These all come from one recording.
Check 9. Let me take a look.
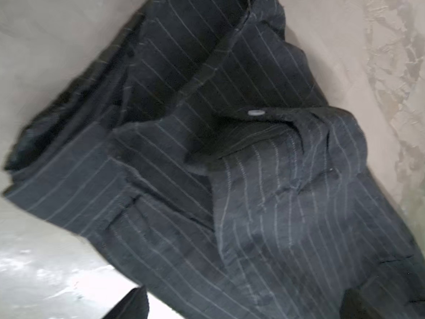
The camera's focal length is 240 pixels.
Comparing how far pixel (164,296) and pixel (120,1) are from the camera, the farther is pixel (164,296).
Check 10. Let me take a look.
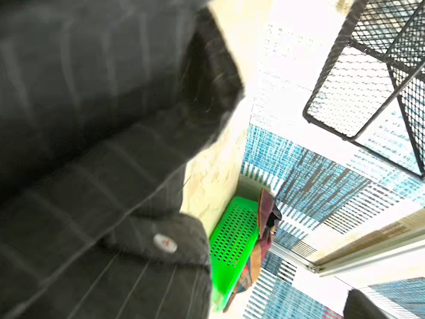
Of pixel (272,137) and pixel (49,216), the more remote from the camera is pixel (272,137).
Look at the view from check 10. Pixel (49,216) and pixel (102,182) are 14 mm apart.
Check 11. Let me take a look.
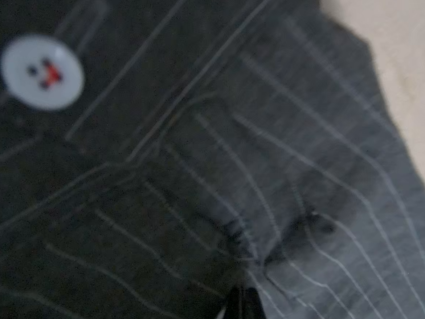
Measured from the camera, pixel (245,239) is 101 mm away.
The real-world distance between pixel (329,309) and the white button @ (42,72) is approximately 148 mm.
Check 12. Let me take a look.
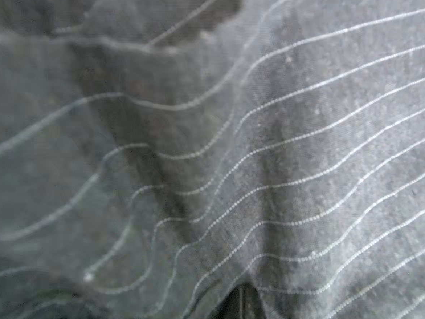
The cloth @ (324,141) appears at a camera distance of 77 mm.
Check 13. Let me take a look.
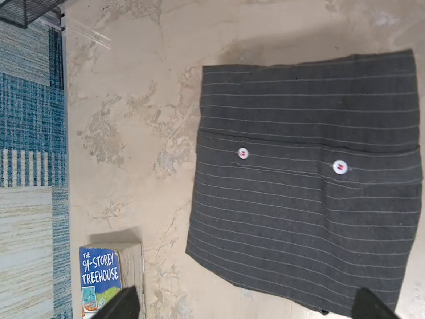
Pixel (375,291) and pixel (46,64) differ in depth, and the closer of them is pixel (375,291).
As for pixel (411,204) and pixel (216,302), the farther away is pixel (216,302).
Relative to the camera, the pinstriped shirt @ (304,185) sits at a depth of 227 mm.
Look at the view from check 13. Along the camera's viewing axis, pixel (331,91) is 194 mm out.
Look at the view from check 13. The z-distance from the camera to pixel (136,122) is 436 mm.
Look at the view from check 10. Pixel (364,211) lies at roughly 486 mm from the camera.
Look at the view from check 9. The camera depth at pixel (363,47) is 232 mm.
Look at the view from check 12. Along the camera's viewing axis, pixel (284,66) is 70 mm out.
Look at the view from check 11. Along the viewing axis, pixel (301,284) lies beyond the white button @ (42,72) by 45 mm.
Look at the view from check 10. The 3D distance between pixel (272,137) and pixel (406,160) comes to 228 mm.
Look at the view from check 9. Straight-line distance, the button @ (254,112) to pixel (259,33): 52 mm.
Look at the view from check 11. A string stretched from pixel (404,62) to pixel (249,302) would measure 130 mm.
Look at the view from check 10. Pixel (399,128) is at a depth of 312 mm.
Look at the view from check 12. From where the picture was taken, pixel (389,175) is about 87 mm away.
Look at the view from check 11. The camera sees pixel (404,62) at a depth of 113 mm.
